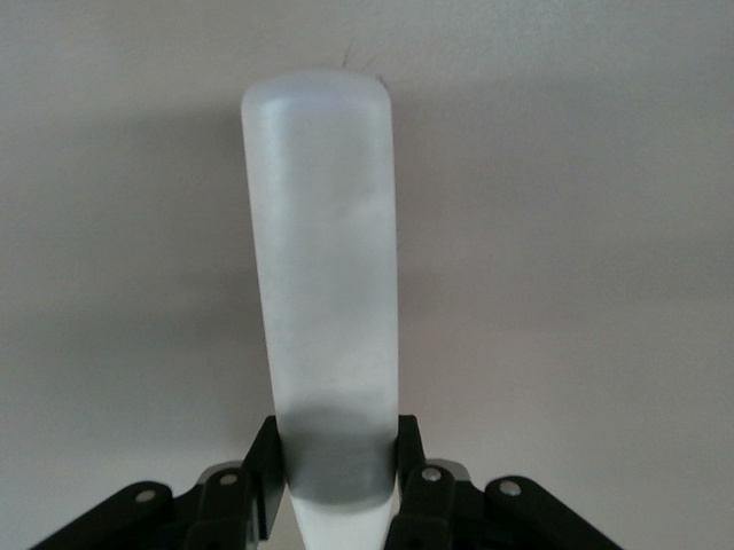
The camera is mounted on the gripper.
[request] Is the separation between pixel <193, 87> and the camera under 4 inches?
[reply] No
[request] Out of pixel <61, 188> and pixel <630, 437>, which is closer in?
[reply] pixel <61, 188>
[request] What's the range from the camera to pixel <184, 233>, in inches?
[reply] 7.5
